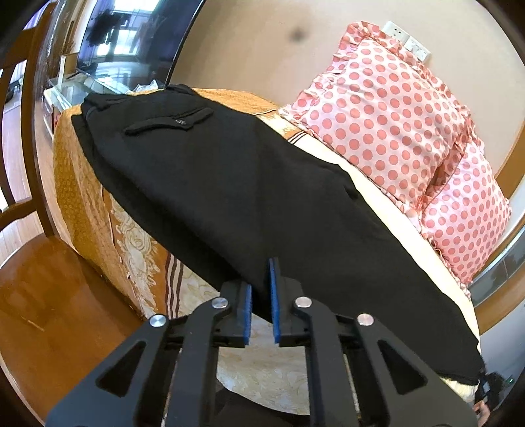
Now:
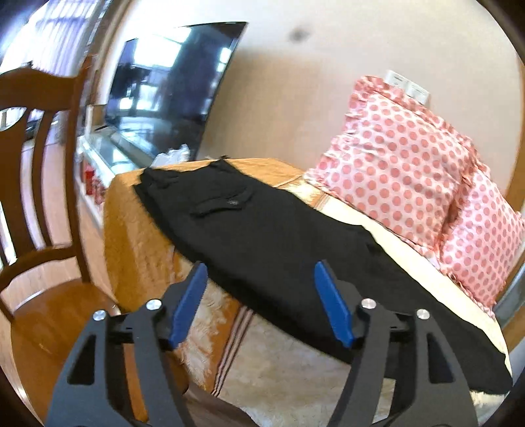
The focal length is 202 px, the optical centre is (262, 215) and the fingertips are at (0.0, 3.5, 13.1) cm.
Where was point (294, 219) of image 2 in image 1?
[255, 145]
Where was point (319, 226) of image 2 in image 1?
[286, 155]
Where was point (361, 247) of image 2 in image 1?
[337, 187]
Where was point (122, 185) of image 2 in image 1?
[67, 120]
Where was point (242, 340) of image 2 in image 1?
[179, 292]
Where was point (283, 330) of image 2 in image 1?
[218, 287]
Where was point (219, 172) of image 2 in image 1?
[173, 94]
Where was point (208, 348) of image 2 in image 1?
[152, 301]
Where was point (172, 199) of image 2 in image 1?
[107, 120]
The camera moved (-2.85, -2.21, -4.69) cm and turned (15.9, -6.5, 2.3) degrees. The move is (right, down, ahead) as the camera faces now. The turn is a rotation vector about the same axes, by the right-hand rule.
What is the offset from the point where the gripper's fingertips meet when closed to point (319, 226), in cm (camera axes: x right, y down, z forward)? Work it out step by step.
Same point in image 1: (286, 155)
Lens distortion: too large to triangulate
Depth ≈ 31.0 cm
Right of the camera ≈ 9.0 cm
Down from the camera ≈ 1.7 cm
Offset = (right, down, depth) - fingertips = (9.0, 1.7, 31.0) - (0.0, 3.5, 13.1) = (9.0, -1.8, 17.9) cm
Between the fingers? no
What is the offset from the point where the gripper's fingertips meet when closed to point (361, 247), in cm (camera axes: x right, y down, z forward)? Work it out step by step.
Same point in image 1: (337, 187)
Lens distortion: small
Without the rotation = (337, 187) rotated by (-15.9, 6.5, -2.3) degrees = (364, 240)
Shift in y = 240 - 247 = -7 px, too small to triangulate
Depth ≈ 28.4 cm
Right of the camera ≈ 15.5 cm
Down from the camera ≈ 5.1 cm
Offset = (right, down, depth) - fingertips = (15.5, 5.1, 28.4) - (0.0, 3.5, 13.1) = (15.5, 1.6, 15.3) cm
Between the fingers? no
